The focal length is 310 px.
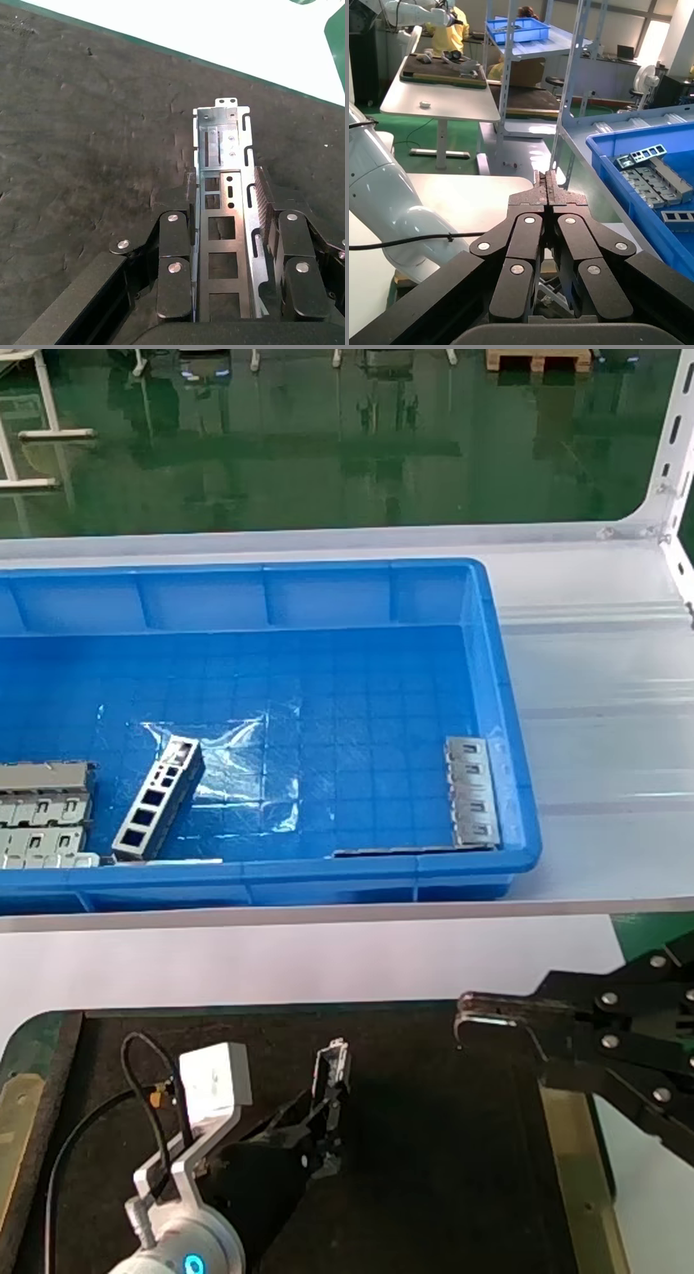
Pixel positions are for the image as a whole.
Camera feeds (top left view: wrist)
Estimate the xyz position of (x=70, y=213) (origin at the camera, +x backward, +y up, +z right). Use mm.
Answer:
(-171, -22, -53)

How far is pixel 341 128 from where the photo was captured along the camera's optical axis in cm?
29.0

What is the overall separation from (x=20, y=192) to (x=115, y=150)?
5.6 cm

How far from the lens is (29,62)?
0.637 feet

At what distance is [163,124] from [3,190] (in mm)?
101

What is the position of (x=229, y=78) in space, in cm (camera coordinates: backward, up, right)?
(-25.4, 7.7, 4.7)

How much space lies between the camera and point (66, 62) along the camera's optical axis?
203mm

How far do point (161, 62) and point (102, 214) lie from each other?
122 mm

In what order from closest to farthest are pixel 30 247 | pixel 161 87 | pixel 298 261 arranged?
pixel 298 261, pixel 30 247, pixel 161 87

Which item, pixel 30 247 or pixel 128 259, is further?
pixel 30 247

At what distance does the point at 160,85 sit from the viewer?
225mm

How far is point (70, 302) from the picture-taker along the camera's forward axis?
0.277ft

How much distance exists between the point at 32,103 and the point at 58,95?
0.049ft

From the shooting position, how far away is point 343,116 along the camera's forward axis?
0.979 feet

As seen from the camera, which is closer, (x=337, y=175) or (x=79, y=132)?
(x=79, y=132)

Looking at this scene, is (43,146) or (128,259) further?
(43,146)

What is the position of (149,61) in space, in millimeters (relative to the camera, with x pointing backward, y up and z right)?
(-229, 80, -16)

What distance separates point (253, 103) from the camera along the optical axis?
0.255 meters

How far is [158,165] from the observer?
0.662ft

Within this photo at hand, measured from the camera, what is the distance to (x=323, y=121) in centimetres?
28.3

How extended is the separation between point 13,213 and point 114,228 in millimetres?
49

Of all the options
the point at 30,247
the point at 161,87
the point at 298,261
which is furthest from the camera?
the point at 161,87

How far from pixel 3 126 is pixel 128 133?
0.221 ft
